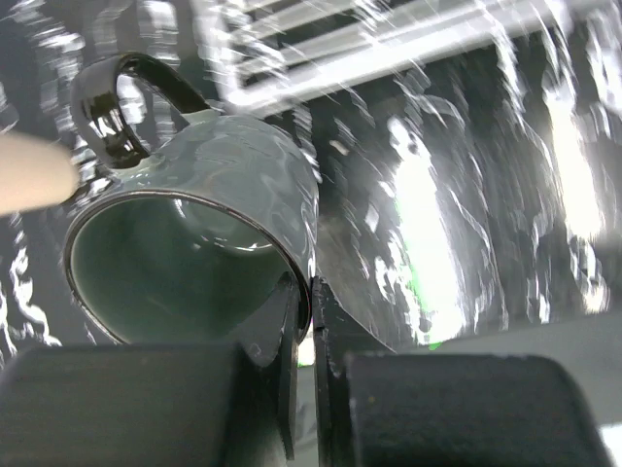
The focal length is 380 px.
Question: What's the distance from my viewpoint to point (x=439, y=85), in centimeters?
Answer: 33.4

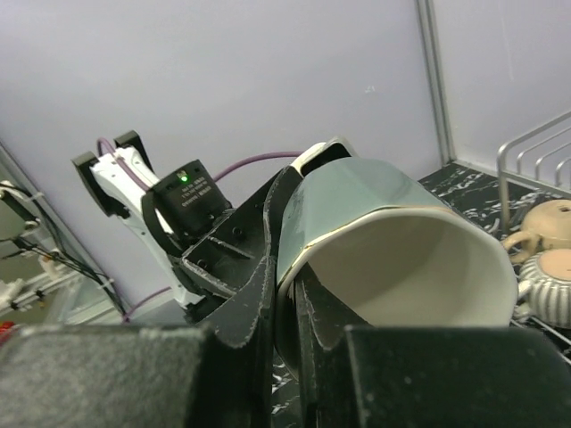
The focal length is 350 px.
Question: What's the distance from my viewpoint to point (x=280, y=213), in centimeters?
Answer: 21.8

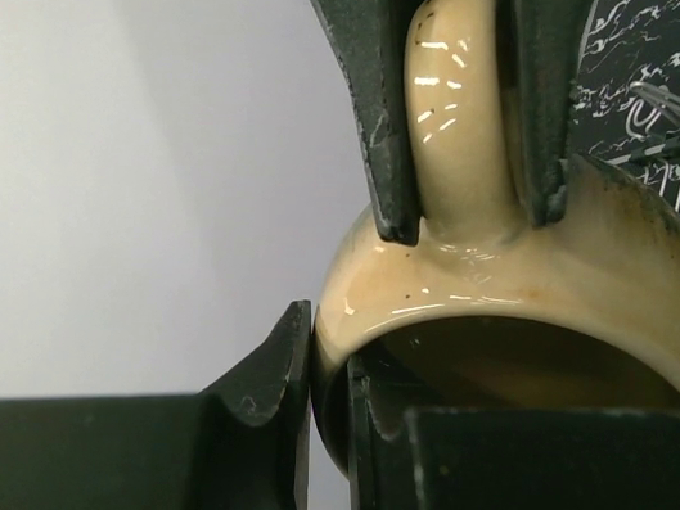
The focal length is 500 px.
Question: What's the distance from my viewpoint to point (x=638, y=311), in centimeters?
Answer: 8.8

